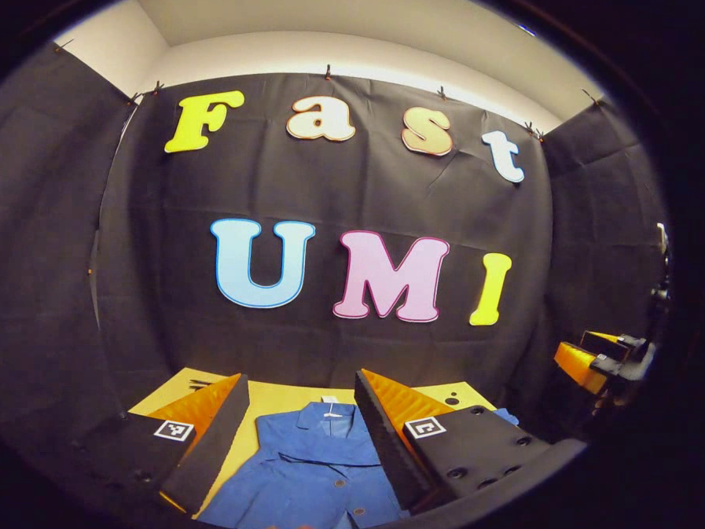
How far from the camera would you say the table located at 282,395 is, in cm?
69.1 cm
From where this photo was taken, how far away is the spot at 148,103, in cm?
57.0 cm
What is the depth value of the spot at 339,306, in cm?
78.5 cm
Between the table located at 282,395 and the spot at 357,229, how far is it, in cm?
65.6 cm
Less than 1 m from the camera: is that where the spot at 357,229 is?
yes
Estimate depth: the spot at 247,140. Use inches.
27.2 in
